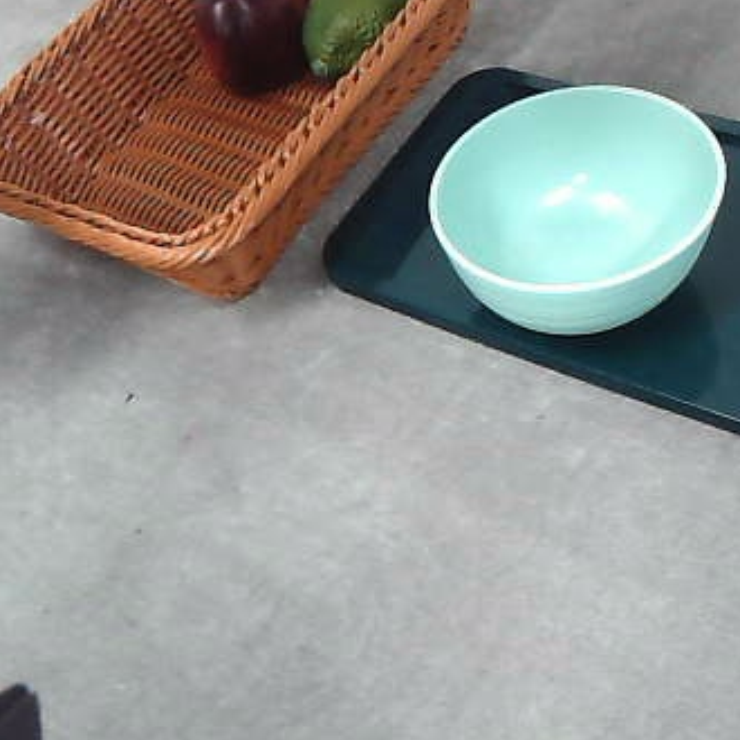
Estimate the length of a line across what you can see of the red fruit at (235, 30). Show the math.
Real size ≈ 5.3 cm
Edges: (199, 33), (299, 25)
Size in the image = √((299 − 199)² + (33 − 25)²) = 100 px
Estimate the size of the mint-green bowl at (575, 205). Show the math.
Real size ≈ 11.8 cm
Edges: (456, 269), (717, 139)
Size in the image = √((717 − 456)² + (269 − 139)²) = 292 px
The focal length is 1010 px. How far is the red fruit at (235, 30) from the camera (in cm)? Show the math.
Distance from the camera = focal length × real size ÷ size in the image = 1010 × 5.3 ÷ 100 = 53.5 cm
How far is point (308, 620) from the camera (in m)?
0.397
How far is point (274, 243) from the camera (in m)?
0.494
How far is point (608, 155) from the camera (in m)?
0.457
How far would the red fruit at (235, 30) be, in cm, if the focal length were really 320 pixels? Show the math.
Distance from the camera = focal length × real size ÷ size in the image = 320 × 5.3 ÷ 100 = 17.0 cm
